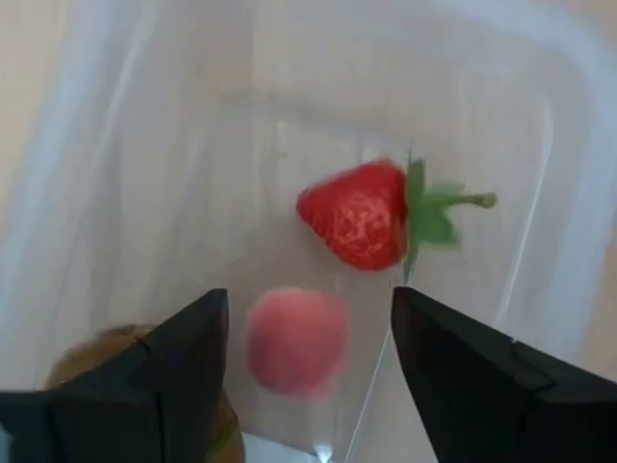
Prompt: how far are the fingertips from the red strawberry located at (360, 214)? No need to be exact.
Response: 28 mm

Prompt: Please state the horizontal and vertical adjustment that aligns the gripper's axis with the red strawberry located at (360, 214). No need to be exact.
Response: right by 14 mm, then up by 21 mm

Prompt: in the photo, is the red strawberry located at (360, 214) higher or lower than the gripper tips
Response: higher

